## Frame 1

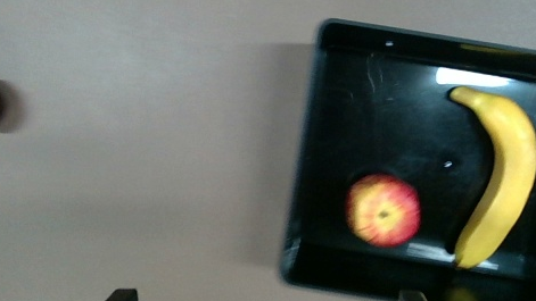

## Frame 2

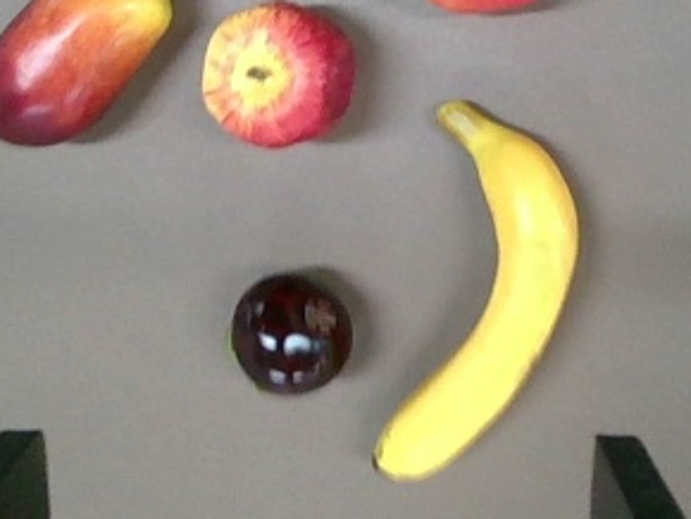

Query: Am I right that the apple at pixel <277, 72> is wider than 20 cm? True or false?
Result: False
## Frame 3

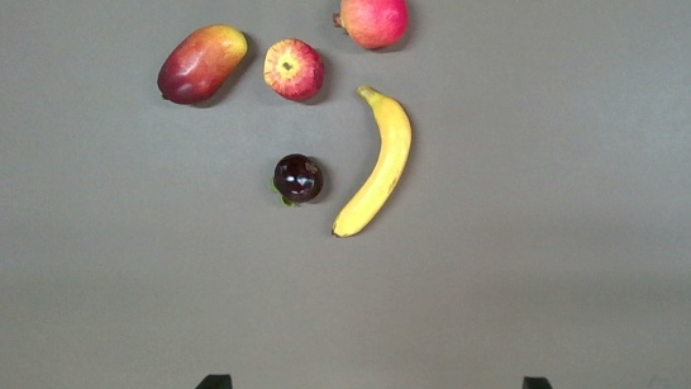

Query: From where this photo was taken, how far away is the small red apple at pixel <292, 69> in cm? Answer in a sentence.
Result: It's roughly 55.7 cm from the lens.
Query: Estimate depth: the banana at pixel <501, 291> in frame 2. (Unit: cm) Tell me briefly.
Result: Roughly 43.0 cm from the viewpoint.
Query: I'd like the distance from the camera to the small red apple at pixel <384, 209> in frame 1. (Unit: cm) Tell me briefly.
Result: Somewhere near 42.2 cm.
